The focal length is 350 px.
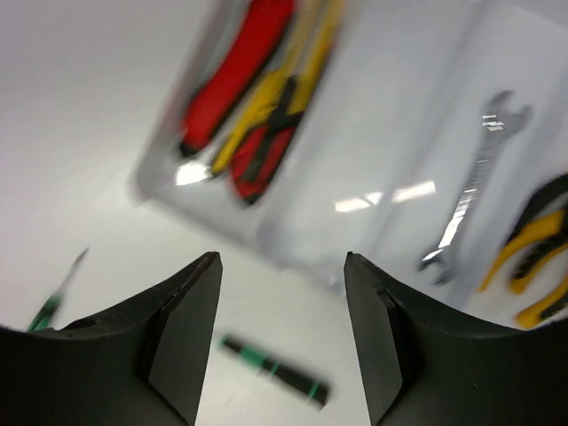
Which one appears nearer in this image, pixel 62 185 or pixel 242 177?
pixel 242 177

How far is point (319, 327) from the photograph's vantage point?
0.286 m

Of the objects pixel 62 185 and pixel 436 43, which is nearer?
pixel 436 43

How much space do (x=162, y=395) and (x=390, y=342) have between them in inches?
2.17

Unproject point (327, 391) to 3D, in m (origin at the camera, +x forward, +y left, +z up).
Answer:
(0.275, -0.036, -0.142)

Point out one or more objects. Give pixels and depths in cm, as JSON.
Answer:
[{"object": "tray", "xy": [390, 133], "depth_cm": 27.5}]

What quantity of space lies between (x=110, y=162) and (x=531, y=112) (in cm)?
34.3

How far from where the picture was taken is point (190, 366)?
10.4cm

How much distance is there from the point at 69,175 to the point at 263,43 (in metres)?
0.203

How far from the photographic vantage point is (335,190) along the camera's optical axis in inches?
11.03

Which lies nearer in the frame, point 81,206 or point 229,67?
point 229,67

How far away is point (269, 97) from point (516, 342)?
0.248 meters

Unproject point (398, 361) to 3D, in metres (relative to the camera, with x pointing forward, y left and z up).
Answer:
(0.077, -0.026, -0.033)

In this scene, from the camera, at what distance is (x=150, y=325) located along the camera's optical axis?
0.249 ft

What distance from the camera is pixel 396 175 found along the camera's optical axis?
0.275 m

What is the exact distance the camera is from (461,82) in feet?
0.880

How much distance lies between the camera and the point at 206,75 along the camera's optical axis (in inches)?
10.90

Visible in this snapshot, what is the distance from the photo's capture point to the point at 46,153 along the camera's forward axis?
0.309 metres
